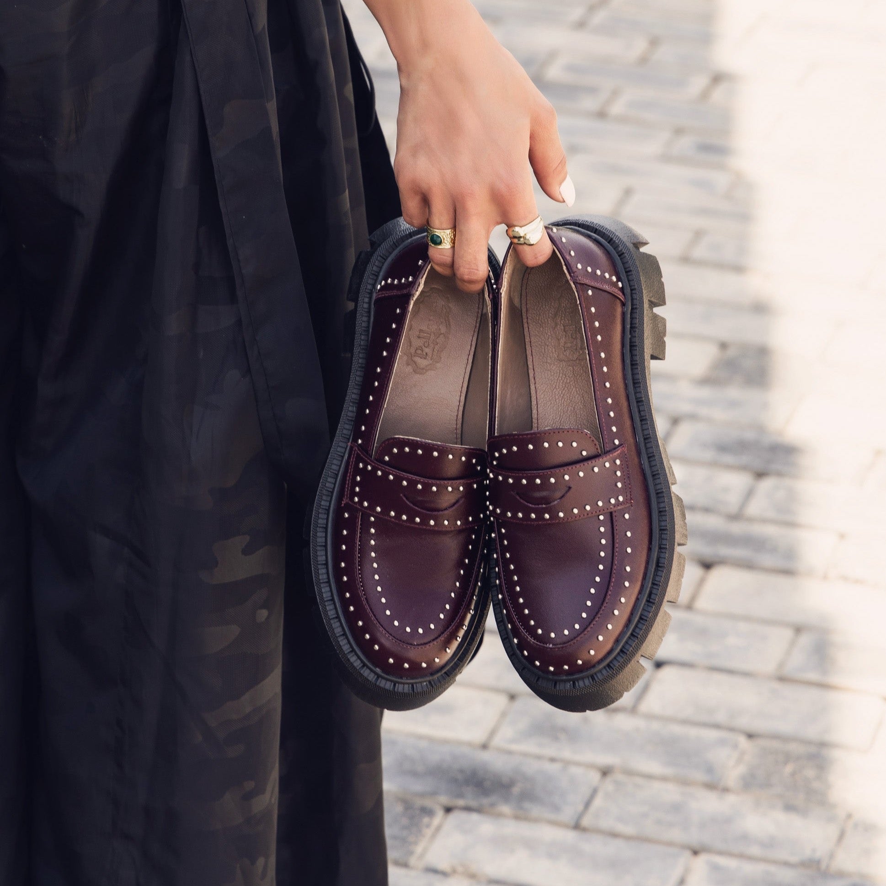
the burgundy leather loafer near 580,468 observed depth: 1.22 metres
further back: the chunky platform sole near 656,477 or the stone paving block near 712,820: the stone paving block
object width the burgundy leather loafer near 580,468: 0.10 metres
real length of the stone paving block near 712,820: 0.19 metres
